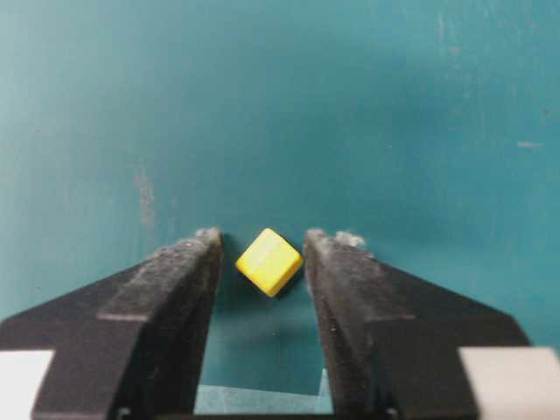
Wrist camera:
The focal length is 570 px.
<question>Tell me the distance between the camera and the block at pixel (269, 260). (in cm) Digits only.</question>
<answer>14.3</answer>
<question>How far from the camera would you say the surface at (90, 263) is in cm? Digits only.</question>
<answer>14.8</answer>
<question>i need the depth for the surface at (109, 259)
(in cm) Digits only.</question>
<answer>14.9</answer>
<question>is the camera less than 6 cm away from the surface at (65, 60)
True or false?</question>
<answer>false</answer>
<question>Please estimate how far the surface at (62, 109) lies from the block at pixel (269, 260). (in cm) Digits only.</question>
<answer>6.4</answer>
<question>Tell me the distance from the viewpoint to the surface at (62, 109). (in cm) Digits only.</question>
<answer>14.2</answer>
